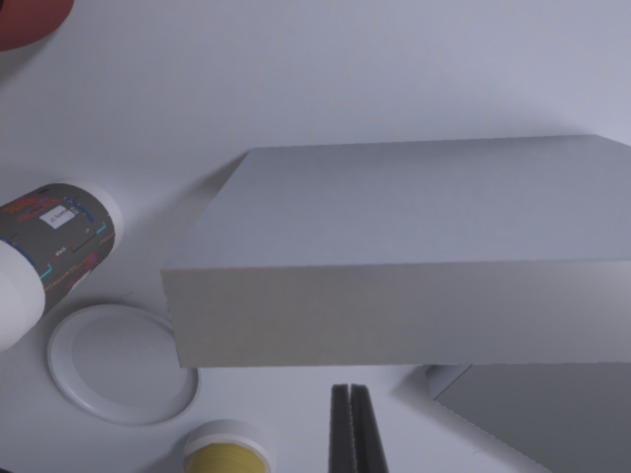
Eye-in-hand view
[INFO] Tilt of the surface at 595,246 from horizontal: 90 deg
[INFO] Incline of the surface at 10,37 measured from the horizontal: 88 deg
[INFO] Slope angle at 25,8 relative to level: 89 deg
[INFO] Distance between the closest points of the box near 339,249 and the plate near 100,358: 0.129 meters
